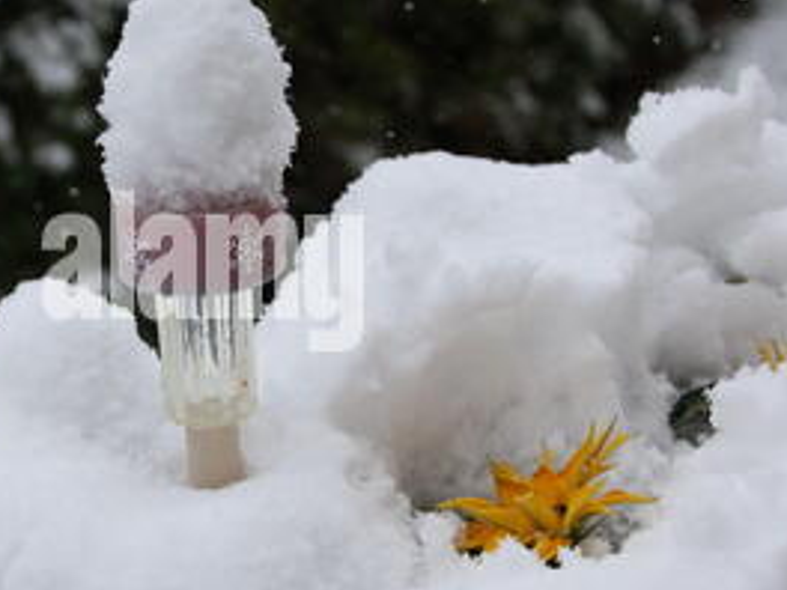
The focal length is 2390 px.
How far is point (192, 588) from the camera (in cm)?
80.7
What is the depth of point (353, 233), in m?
0.96
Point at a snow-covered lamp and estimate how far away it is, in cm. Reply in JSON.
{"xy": [198, 192], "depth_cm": 80.9}
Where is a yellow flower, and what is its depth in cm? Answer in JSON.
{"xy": [547, 499], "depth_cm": 86.4}
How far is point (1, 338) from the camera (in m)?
0.90
